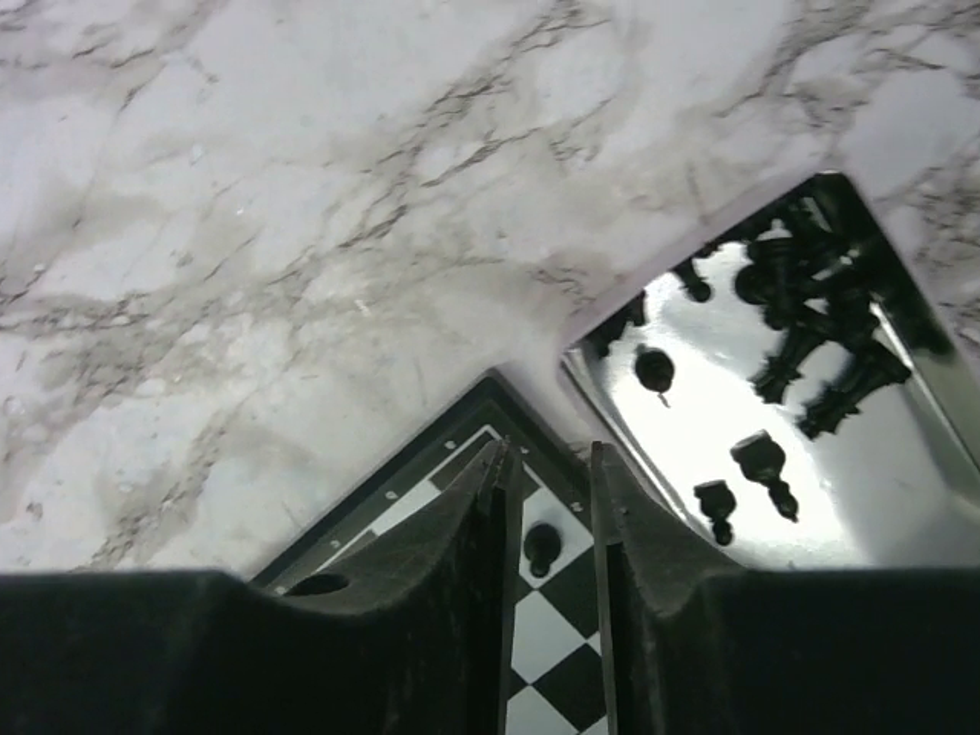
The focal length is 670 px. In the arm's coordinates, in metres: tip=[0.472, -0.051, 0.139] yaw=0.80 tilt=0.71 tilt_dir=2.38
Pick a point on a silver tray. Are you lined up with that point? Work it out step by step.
Silver tray: pixel (914, 489)
Going straight down, the gripper lands at: (567, 370)
Offset right in the image ≈ 0.144 m
Offset up in the image ≈ -0.052 m
Image right, in the arm's axes = (cos(yaw), sin(yaw)) = (cos(0.80), sin(0.80)) = (0.697, 0.717)
Image up, in the arm's axes = (-sin(yaw), cos(yaw)) = (-0.717, 0.697)
Move = offset right * image right + offset up * image up = 0.144 * (0.697, 0.717) + (-0.052) * (-0.717, 0.697) = (0.138, 0.067) m
New position = tip + move = (0.472, -0.051) + (0.138, 0.067) = (0.610, 0.016) m
Distance to move = sqrt(0.138^2 + 0.067^2) = 0.153 m
Lined up (within 0.02 m)? 0.153 >= 0.02, so no
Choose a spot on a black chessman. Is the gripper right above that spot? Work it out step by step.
Black chessman: pixel (715, 498)
Going straight down, the gripper lands at: (567, 370)
Offset right in the image ≈ 0.061 m
Offset up in the image ≈ -0.055 m
Image right, in the arm's axes = (cos(yaw), sin(yaw)) = (cos(0.80), sin(0.80)) = (0.697, 0.717)
Image up, in the arm's axes = (-sin(yaw), cos(yaw)) = (-0.717, 0.697)
Move = offset right * image right + offset up * image up = 0.061 * (0.697, 0.717) + (-0.055) * (-0.717, 0.697) = (0.082, 0.005) m
New position = tip + move = (0.472, -0.051) + (0.082, 0.005) = (0.554, -0.046) m
Distance to move = sqrt(0.082^2 + 0.005^2) = 0.082 m
Lined up (within 0.02 m)? 0.082 >= 0.02, so no
